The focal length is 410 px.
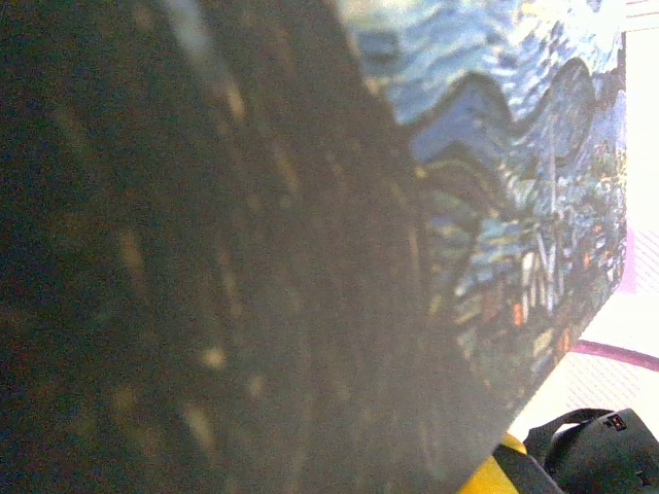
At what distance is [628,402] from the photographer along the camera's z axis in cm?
53.0

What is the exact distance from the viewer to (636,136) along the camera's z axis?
56.6 centimetres

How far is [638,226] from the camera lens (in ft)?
1.825

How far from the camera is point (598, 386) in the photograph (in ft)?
1.784

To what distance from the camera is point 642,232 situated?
0.554 meters

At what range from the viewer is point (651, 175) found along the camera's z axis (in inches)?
21.86

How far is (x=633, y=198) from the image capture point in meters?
0.562
